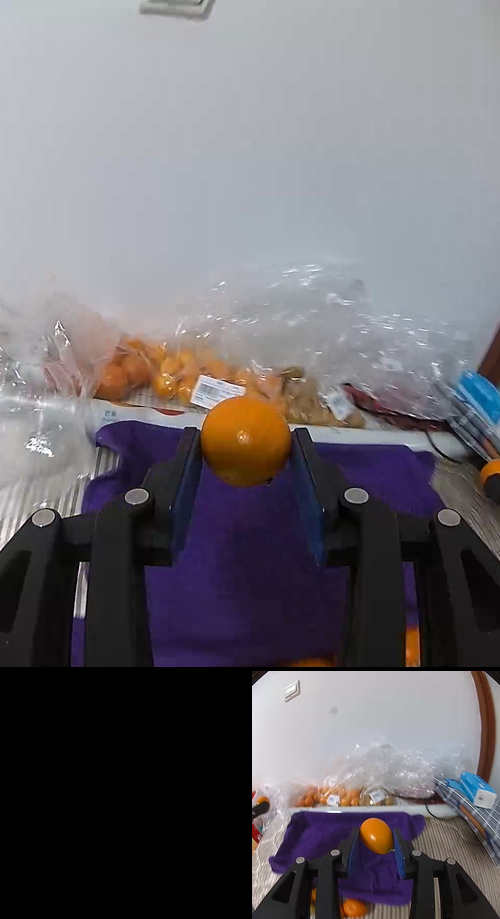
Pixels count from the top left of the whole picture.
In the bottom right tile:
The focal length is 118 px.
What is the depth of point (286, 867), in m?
0.186
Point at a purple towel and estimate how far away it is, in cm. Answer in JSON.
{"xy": [320, 833], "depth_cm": 29.8}
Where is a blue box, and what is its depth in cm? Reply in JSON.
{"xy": [476, 789], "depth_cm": 24.0}
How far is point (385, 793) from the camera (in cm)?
36.9
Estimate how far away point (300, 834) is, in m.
0.296
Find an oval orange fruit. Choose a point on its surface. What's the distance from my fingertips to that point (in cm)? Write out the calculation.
Where the fingertips would meet: pixel (376, 833), depth ≈ 12.9 cm
Oval orange fruit: pixel (376, 835), depth ≈ 10.8 cm
Forward = object depth - fingertip depth = 10.8 - 12.9 = -2.1 cm
Right of the fingertips ≈ 0.0 cm
Down from the fingertips ≈ -0.3 cm
Distance = √(forward² + right² + down²) = √((-2.1)² + 0.0² + (-0.3)²) = 2.1 cm
